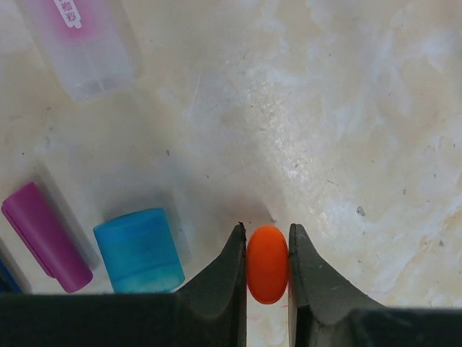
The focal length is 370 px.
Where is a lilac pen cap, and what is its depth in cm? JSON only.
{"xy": [26, 210], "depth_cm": 12.3}
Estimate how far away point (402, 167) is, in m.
0.18
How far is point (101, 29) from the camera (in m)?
0.13
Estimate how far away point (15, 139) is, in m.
0.13
